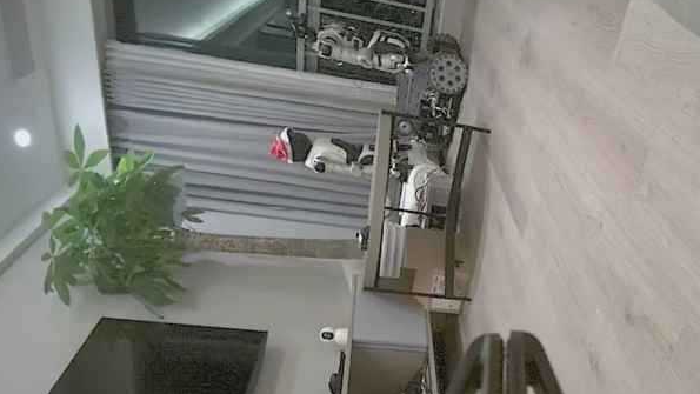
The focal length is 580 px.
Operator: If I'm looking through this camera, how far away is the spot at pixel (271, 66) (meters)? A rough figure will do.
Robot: 4.4 metres or so.
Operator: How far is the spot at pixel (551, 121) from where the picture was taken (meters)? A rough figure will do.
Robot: It's about 1.6 metres away.
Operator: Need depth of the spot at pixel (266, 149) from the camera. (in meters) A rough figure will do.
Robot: Maybe 4.2 metres.
